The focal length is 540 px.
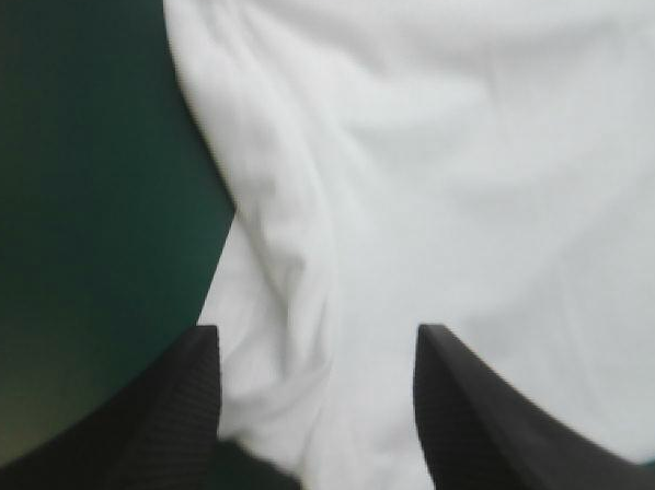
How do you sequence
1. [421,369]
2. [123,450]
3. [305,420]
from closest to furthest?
[123,450] → [421,369] → [305,420]

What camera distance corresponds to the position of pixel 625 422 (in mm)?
272

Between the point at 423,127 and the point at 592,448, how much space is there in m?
0.223

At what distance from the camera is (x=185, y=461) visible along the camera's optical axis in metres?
0.095

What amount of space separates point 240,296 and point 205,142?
0.255ft

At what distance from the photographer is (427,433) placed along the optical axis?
11.0cm

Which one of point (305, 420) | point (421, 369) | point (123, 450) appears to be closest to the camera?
point (123, 450)

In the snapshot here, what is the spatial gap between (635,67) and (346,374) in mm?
227

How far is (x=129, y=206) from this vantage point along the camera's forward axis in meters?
0.255

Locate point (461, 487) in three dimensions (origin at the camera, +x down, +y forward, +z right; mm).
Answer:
(40, 92, 22)

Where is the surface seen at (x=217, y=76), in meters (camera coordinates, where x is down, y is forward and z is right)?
(-0.082, 0.259, -0.054)

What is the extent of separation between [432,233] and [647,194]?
11.8cm

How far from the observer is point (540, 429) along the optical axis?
0.258 ft

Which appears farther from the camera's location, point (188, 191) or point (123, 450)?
point (188, 191)

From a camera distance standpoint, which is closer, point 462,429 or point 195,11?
point 462,429

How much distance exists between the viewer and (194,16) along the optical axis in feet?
0.886

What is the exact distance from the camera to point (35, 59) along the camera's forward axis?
258 mm

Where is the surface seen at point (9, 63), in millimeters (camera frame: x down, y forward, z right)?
(-88, 257, -153)

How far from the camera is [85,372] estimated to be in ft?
0.795

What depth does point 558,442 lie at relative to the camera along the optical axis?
0.246ft

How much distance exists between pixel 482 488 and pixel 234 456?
0.187 m

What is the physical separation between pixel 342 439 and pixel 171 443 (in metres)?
0.171

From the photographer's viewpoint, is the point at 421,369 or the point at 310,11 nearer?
the point at 421,369
